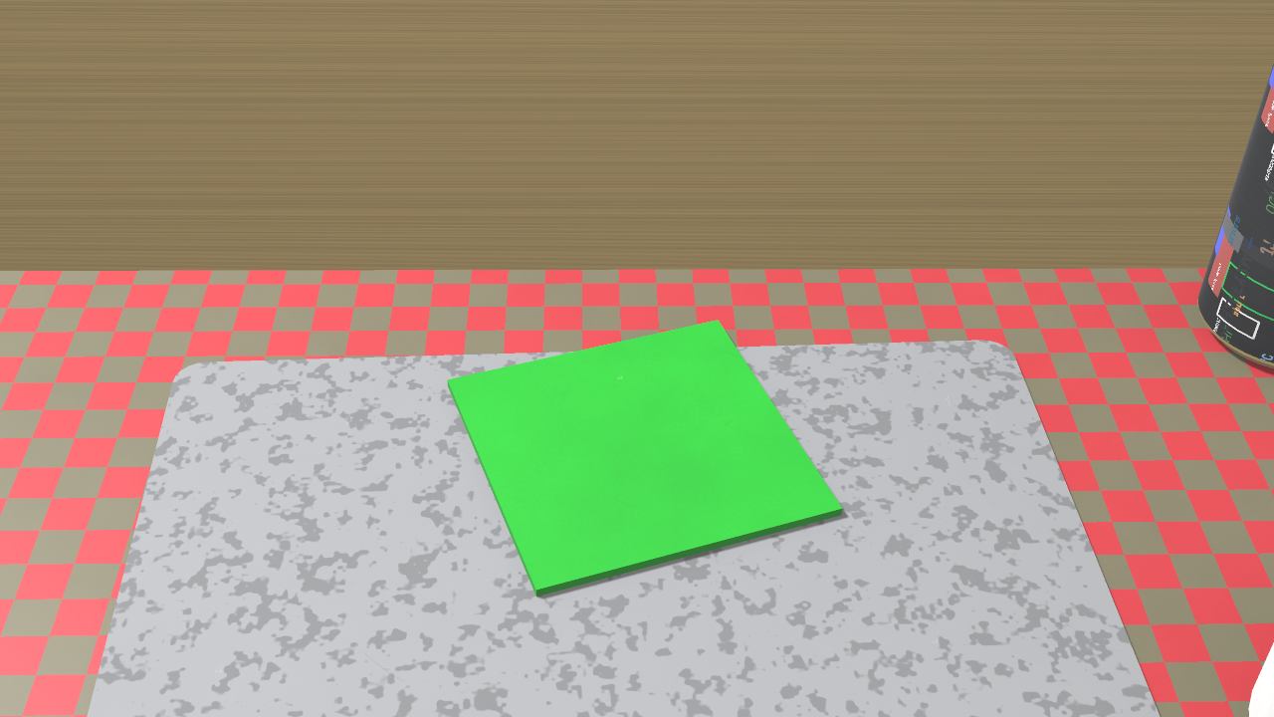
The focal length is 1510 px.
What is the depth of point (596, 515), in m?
0.41
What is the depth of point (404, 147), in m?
0.89
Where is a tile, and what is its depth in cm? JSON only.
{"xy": [636, 455], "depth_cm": 43.3}
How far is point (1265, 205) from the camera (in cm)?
44.6
